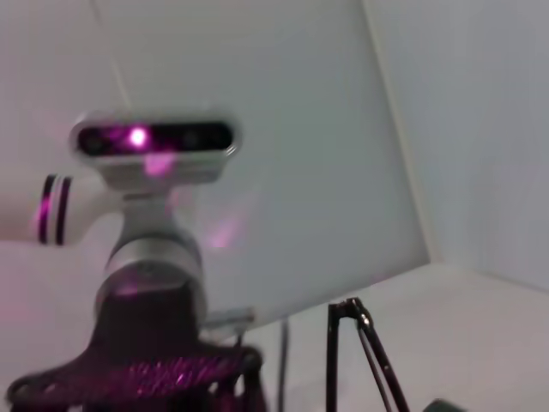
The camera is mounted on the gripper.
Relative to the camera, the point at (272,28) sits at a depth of 28.9 inches.
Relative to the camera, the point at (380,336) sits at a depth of 23.7 inches.
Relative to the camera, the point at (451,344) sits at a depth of 21.3 inches.
